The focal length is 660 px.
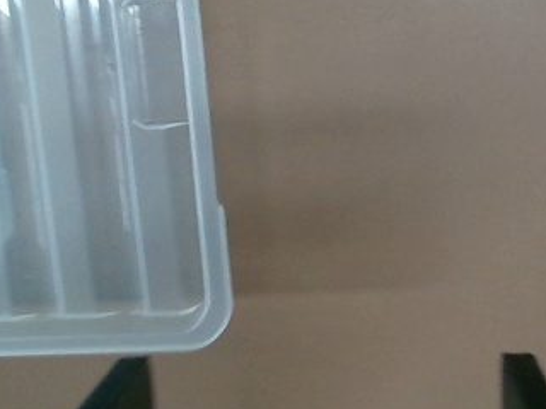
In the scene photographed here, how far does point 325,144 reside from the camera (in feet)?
1.993

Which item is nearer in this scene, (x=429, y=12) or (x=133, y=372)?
(x=133, y=372)

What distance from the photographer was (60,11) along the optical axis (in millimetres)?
577

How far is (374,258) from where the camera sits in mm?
628

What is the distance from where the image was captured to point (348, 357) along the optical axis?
65.9 cm

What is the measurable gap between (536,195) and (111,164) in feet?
1.255

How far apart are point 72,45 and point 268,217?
230mm

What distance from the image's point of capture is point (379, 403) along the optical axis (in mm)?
666

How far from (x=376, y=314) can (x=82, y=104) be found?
1.082 feet

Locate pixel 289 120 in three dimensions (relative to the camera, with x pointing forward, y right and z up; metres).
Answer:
(0.608, 0.016, 0.078)

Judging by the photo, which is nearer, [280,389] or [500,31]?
[500,31]

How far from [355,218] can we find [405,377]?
167 mm

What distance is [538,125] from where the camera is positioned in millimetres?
566

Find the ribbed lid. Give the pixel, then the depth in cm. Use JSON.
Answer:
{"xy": [9, 63], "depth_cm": 60.3}

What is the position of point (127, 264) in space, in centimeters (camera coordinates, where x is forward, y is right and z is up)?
(62.3, -12.7, -5.2)

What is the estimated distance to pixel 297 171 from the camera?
2.032 ft

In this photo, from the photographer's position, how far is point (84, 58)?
1.915 ft

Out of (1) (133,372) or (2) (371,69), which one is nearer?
(1) (133,372)
